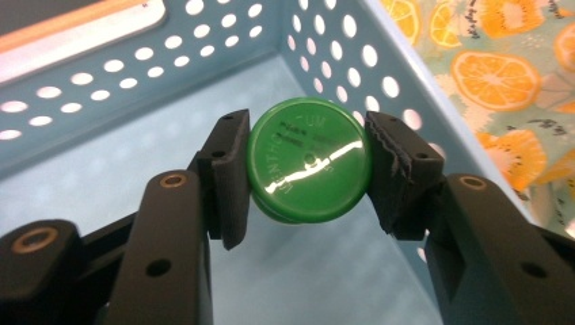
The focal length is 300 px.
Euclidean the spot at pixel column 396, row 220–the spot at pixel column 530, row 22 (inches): 8.7
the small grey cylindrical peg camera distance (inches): not visible
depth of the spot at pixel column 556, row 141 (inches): 5.7
